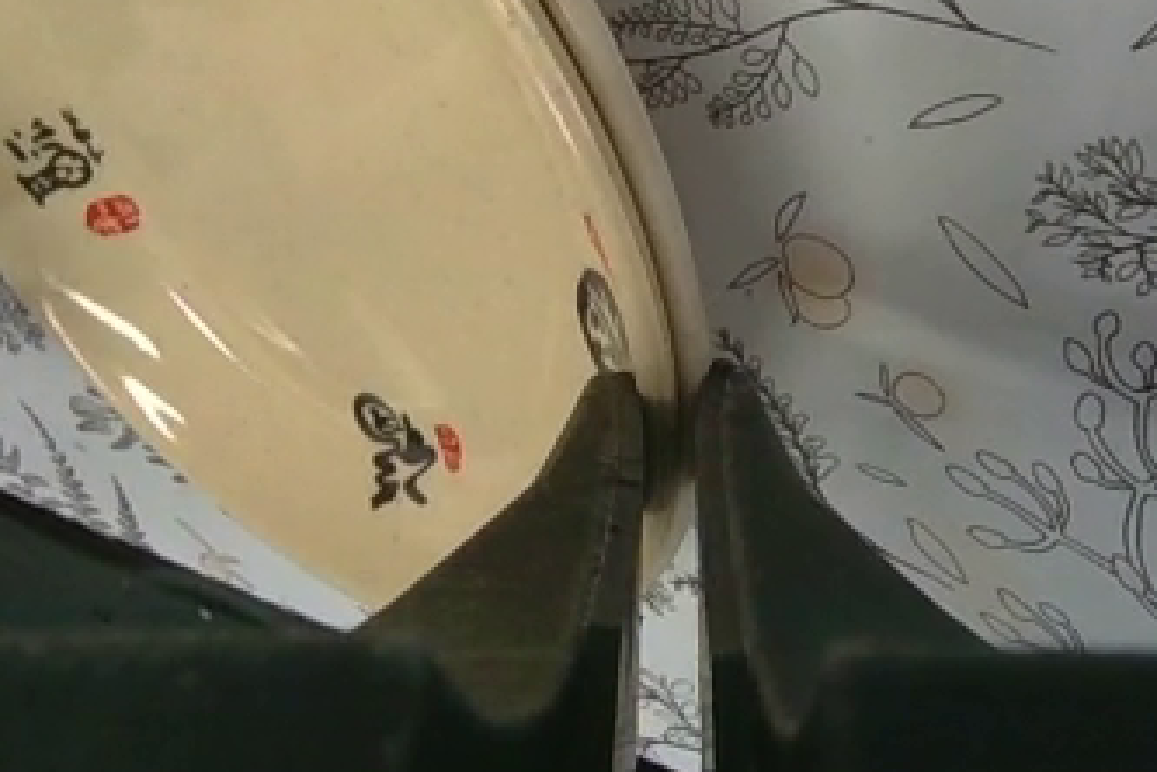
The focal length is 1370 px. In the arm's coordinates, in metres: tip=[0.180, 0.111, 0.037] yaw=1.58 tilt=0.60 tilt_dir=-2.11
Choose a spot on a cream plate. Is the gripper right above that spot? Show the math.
Cream plate: pixel (220, 64)
Going straight down, the gripper lands at: (790, 277)
Offset right in the image ≈ -0.087 m
Offset up in the image ≈ 0.012 m
Image right, in the arm's axes = (cos(yaw), sin(yaw)) = (cos(1.58), sin(1.58)) = (-0.009, 1.000)
Image up, in the arm's axes = (-sin(yaw), cos(yaw)) = (-1.000, -0.009)
Move = offset right × image right + offset up × image up = -0.087 × (-0.009, 1.000) + 0.012 × (-1.000, -0.009) = (-0.011, -0.087) m
Target = tip + move = (0.180, 0.111) + (-0.011, -0.087) = (0.169, 0.024) m
Distance to move = √((-0.011)² + (-0.087)²) = 0.088 m
Lined up (within 0.02 m)? 0.088 ≥ 0.02, so no
